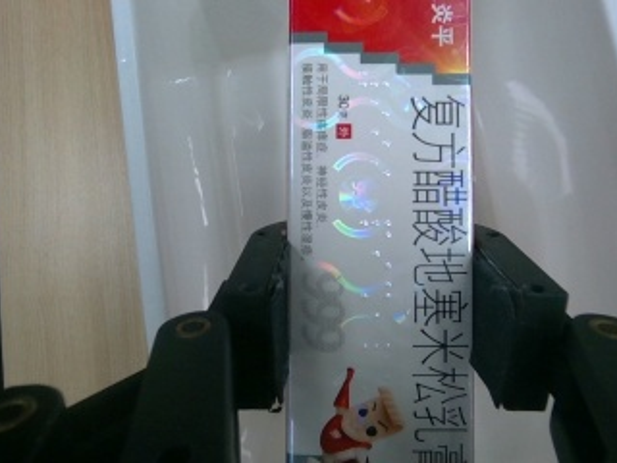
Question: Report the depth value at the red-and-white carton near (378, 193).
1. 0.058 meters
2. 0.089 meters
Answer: 2

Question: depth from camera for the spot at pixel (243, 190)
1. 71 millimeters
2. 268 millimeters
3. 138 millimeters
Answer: 2

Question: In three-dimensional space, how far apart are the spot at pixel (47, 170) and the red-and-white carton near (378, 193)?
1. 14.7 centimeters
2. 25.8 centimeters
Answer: 2

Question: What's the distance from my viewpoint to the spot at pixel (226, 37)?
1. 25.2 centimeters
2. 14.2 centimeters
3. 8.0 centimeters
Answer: 1

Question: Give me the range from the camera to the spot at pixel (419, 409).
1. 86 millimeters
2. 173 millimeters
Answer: 1

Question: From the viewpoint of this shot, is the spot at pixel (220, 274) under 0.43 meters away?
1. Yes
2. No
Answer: 1

